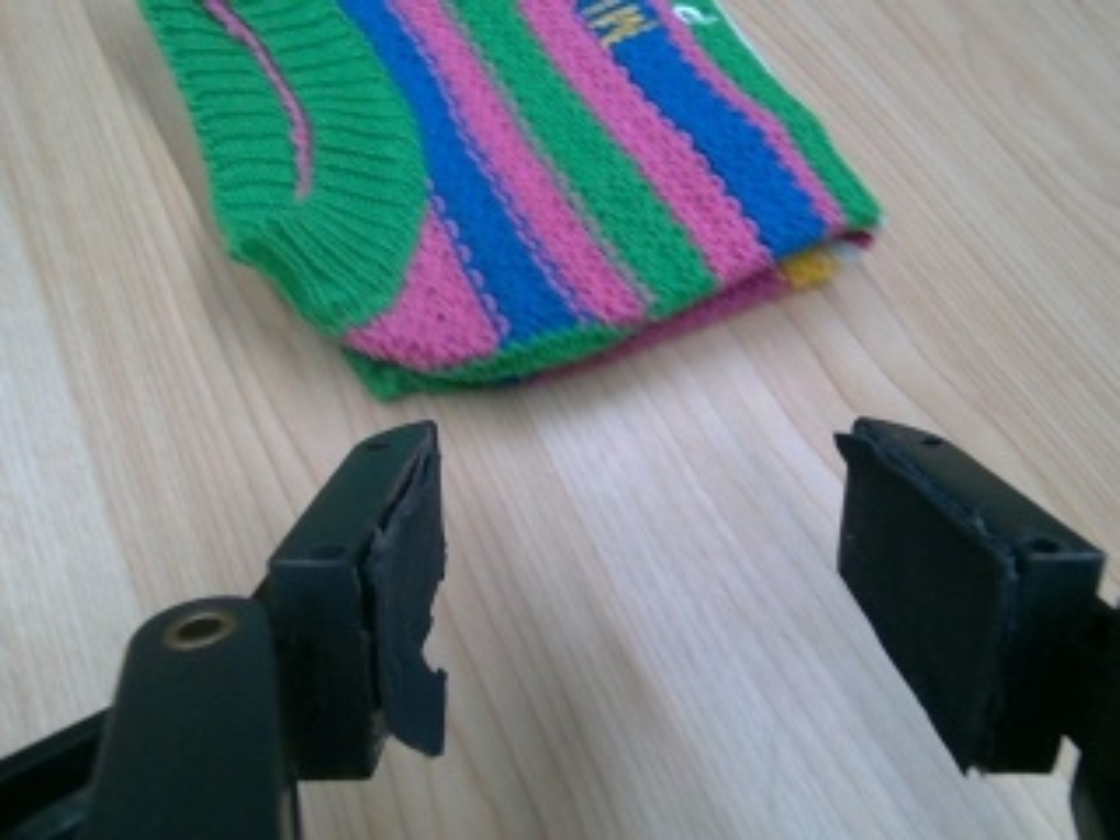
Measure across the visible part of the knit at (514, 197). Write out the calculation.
Actual span: about 14.2 cm
Edge pixels: (215, 197), (869, 197)
Span in pixels = 869 - 215 = 654 px
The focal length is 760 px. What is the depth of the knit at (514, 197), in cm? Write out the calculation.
Depth = focal length * actual span / span in pixels = 760 * 14.2 / 654 = 16.5 cm
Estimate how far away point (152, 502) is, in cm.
13.5
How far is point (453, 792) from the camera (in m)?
0.125
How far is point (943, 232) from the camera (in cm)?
20.7
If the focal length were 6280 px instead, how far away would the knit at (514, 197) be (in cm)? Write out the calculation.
Depth = focal length * actual span / span in pixels = 6280 * 14.2 / 654 = 136.4 cm
